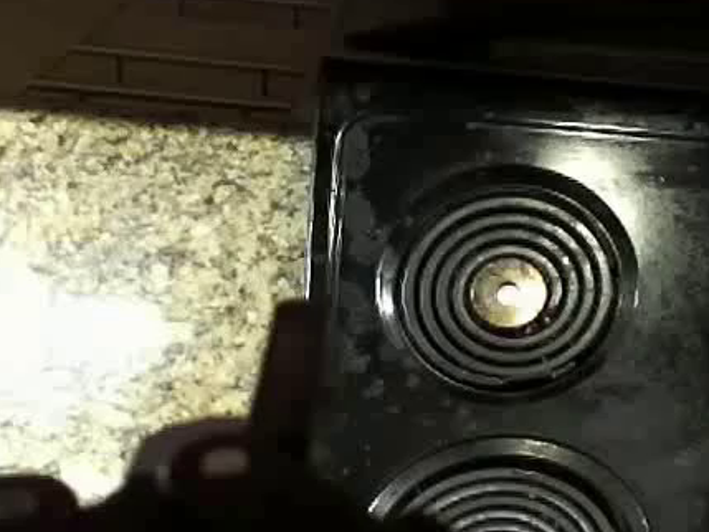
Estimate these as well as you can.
**Question:** How far off is the surface at column 65, row 341 from whoever took this picture (m)? Just the number.
**Answer:** 0.998

**Question:** Work out how far the surface at column 430, row 389 is from the surface at column 666, row 352. (in m) Just the number.
**Answer:** 0.176

**Question:** Camera-to-surface at column 430, row 389 range (m)? Just the number.
**Answer:** 0.901

**Question:** What distance separates the surface at column 572, row 392 from the camera (m)? Just the number.
**Answer:** 0.895

